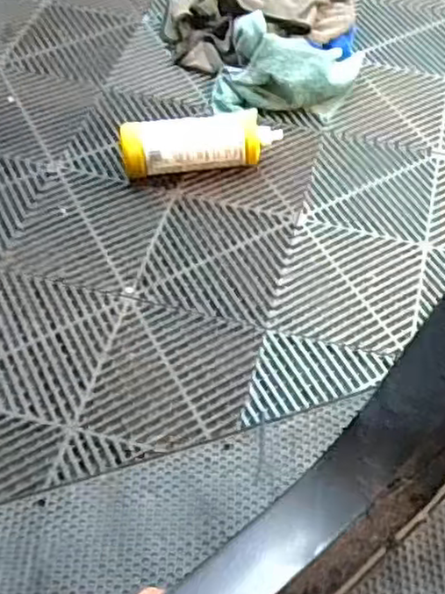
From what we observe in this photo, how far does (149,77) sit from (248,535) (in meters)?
0.830

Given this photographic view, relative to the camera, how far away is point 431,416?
607mm

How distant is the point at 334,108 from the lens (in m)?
1.132

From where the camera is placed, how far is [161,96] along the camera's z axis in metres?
1.181

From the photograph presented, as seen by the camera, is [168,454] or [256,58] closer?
[168,454]

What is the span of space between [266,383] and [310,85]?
510 millimetres

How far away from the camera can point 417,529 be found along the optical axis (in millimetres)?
774

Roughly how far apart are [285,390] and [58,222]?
1.416 feet

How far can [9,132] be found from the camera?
1136mm

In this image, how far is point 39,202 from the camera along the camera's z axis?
1.070 metres

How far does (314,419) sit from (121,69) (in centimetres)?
72.9

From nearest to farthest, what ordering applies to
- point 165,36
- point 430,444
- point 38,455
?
point 430,444 < point 38,455 < point 165,36

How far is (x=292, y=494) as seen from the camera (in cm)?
66.0

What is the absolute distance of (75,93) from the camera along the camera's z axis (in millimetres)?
1193

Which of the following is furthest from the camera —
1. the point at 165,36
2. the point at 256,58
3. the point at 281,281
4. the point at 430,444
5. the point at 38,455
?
the point at 165,36

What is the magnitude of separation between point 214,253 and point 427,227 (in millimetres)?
321

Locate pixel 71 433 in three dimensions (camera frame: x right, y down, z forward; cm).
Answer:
(-18.2, 16.5, 87.3)

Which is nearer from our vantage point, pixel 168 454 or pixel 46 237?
pixel 168 454

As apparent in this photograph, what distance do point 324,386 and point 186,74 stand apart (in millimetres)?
622

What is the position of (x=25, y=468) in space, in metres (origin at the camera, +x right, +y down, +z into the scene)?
(-0.231, 0.201, 0.856)

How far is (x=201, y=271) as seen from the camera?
39.09 inches

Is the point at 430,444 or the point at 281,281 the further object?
the point at 281,281

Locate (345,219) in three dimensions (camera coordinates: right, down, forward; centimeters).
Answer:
(18.6, -11.7, 102.4)
